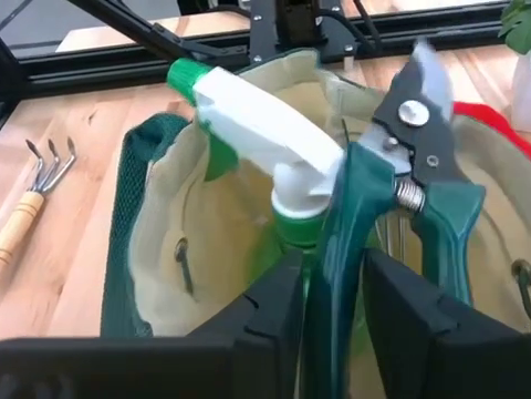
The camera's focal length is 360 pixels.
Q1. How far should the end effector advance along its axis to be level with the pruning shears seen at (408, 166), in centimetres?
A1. Only counting the approach direction, the pruning shears seen at (408, 166) is forward of the fingertip plane by 2.6 cm.

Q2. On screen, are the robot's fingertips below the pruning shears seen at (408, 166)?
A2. Yes.

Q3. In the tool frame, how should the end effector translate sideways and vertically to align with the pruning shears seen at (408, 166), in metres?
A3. To line the gripper up with the pruning shears seen at (408, 166) in its own frame, it should move 0.027 m right and 0.023 m up.

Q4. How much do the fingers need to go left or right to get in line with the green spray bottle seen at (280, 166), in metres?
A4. Seen from the wrist camera, the green spray bottle seen at (280, 166) is offset from the fingertips by 0.018 m left.

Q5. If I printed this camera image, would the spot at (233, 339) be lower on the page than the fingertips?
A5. Yes.

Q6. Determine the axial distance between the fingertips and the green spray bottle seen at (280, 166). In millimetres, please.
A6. The fingertips would draw level with the green spray bottle seen at (280, 166) after a forward move of 34 mm.

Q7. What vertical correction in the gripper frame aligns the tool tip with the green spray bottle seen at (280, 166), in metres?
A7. The TCP, moving up or down in the end effector's frame to center on the green spray bottle seen at (280, 166), needs to go 0.021 m up.

